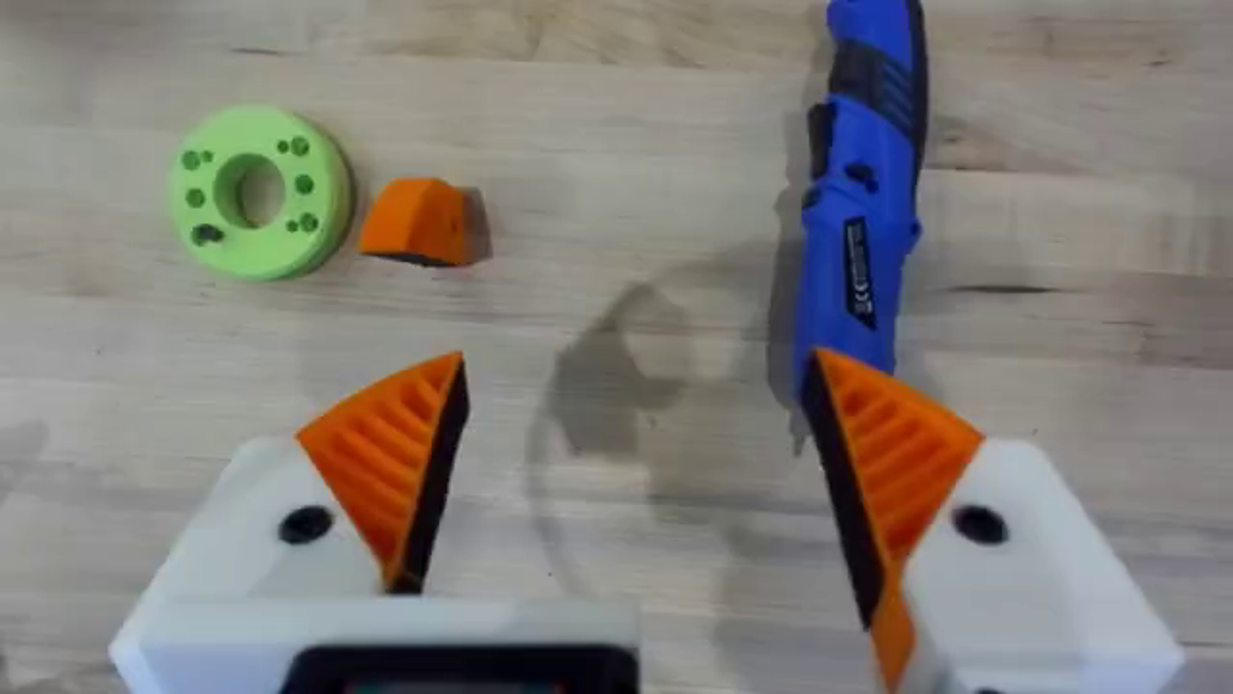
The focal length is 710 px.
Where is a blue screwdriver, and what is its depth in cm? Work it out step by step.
Location: (862, 213)
Opposite edges: (807, 192), (916, 199)
Size in the image = √((916 − 807)² + (199 − 192)²) = 109 px
Actual size ≈ 4.9 cm
Distance = focal length × actual size ÷ size in the image = 710 × 4.9 ÷ 109 = 31.9 cm
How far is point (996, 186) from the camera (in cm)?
35.5
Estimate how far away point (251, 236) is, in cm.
35.7
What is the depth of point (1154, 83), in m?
0.349
